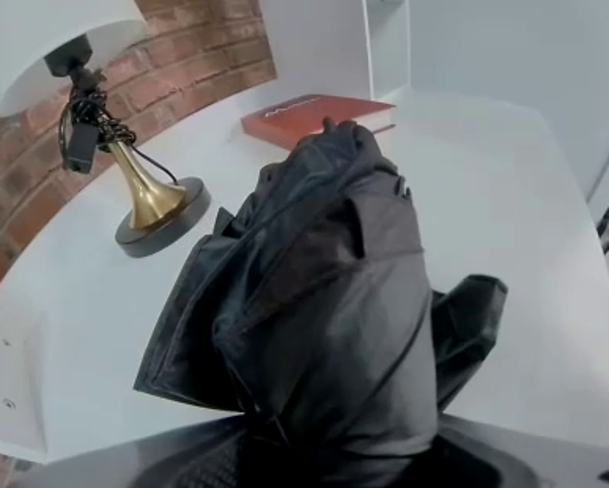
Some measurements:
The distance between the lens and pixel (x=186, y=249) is 24 cm.
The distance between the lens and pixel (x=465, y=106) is 46 cm.
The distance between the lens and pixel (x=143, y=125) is 41 cm.
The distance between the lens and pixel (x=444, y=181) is 24 cm.
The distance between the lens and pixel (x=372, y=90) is 44 cm.
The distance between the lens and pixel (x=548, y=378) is 9 cm.
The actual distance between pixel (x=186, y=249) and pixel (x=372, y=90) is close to 45 cm.
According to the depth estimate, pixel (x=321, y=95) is 49 cm from the camera.
